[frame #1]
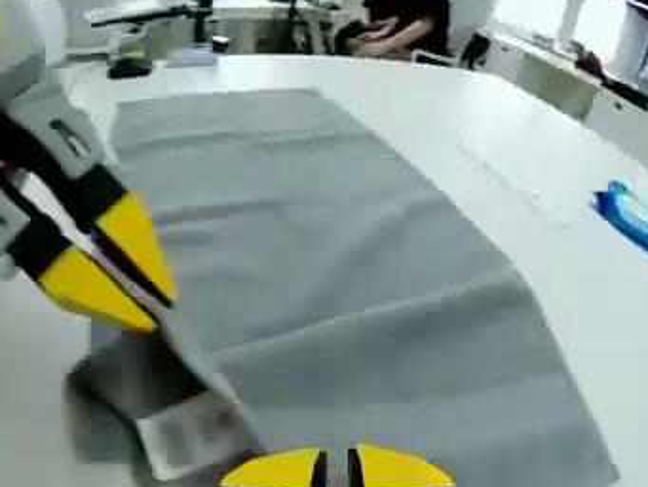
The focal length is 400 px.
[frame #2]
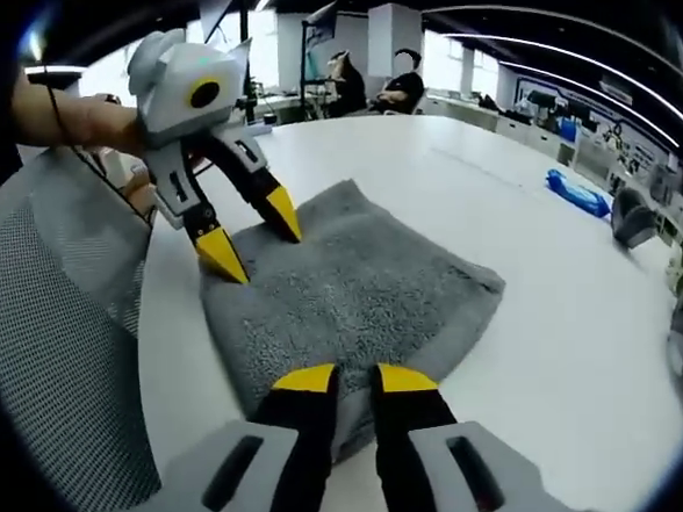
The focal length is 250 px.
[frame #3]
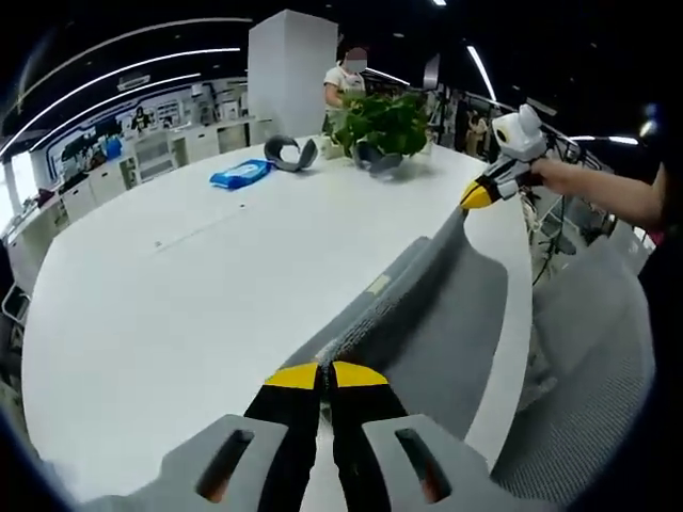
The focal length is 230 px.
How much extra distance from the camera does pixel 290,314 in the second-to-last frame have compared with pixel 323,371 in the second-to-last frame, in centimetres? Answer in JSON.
{"value_cm": 4.8}
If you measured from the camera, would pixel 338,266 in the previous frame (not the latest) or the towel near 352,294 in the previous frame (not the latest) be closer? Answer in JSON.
{"value": "towel near 352,294 in the previous frame (not the latest)"}
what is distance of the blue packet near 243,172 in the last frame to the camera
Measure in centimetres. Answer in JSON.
{"value_cm": 56.5}
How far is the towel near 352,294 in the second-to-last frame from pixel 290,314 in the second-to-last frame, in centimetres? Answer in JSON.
{"value_cm": 4.2}
